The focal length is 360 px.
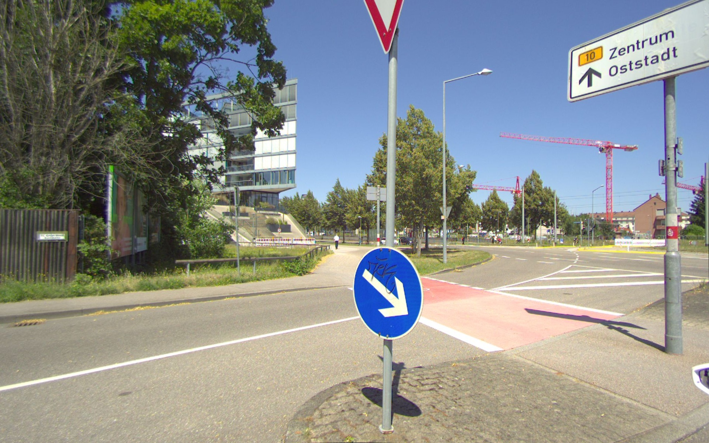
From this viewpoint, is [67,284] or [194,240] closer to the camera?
[67,284]

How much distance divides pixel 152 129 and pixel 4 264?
22.9 feet

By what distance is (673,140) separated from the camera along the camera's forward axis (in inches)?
177

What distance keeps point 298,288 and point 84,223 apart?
6.11 meters

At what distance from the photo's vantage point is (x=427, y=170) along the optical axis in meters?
23.3

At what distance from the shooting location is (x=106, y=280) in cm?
994

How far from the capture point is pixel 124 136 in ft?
41.6

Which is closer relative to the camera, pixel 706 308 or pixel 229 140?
pixel 706 308

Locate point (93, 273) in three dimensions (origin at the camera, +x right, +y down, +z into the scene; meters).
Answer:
(-7.64, 1.37, 10.53)

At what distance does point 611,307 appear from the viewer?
285 inches

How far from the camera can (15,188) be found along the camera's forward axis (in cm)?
952

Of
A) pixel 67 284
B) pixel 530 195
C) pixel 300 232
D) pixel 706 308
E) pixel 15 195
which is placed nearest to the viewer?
pixel 706 308

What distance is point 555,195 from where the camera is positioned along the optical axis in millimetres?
75965

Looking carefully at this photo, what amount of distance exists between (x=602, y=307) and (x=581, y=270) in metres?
8.77

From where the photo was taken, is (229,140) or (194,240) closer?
(229,140)

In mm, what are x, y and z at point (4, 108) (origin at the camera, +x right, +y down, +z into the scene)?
(-10676, -3357, 11012)

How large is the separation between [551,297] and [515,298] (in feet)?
2.88

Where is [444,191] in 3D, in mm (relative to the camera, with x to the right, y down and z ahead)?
(5532, -2023, 23142)

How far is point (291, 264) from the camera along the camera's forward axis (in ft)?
47.5

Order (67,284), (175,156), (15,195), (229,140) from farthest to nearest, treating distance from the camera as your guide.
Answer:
(175,156)
(229,140)
(15,195)
(67,284)

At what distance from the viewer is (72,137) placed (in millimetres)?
10220

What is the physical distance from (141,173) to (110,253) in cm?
298

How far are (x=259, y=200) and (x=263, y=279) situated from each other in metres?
56.5
